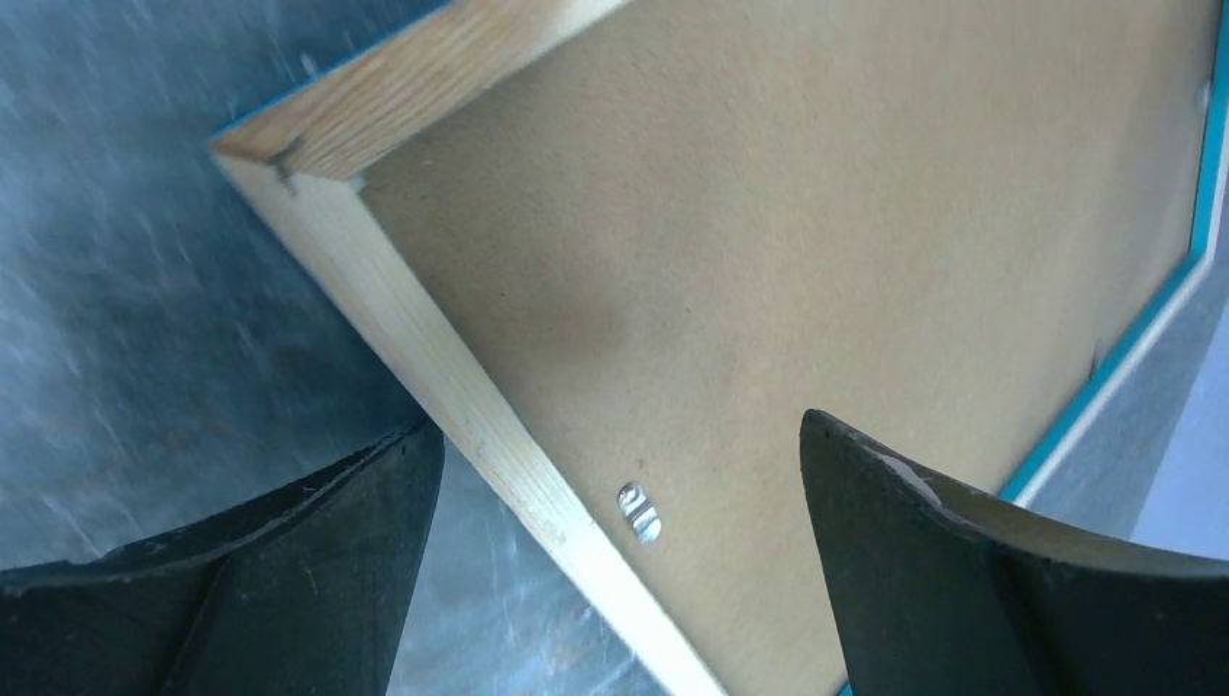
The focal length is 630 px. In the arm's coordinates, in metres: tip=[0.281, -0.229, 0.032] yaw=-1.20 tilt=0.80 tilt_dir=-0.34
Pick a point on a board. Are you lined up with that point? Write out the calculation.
Board: at (616, 435)
Going straight down, the gripper lands at: (564, 396)
Offset right in the image ~ 0.017 m
Offset up in the image ~ -0.016 m
Image right, in the arm's axes = (cos(yaw), sin(yaw)) = (cos(-1.20), sin(-1.20)) = (0.362, -0.932)
Image up, in the arm's axes = (-sin(yaw), cos(yaw)) = (0.932, 0.362)
Move = offset right * image right + offset up * image up = 0.017 * (0.362, -0.932) + (-0.016) * (0.932, 0.362) = (-0.009, -0.022) m
Target = tip + move = (0.281, -0.229) + (-0.009, -0.022) = (0.272, -0.251) m
Length of the move = sqrt((-0.009)**2 + (-0.022)**2) = 0.024 m
Lined up (within 0.02 m)? 0.024 >= 0.02, so no
